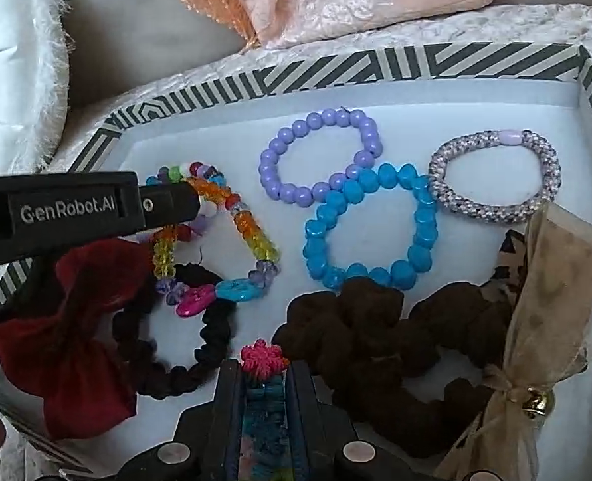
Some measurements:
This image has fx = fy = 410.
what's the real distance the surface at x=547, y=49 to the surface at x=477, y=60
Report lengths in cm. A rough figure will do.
Close to 4 cm.

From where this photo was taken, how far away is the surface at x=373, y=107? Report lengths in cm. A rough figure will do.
Its depth is about 22 cm.

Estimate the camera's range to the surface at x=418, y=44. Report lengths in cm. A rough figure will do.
18 cm, roughly.

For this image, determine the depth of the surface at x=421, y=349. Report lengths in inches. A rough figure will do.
The camera is 5 in from the surface at x=421, y=349.

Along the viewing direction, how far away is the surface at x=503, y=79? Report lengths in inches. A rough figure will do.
It's 7 in away.

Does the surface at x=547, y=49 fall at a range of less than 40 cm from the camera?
yes

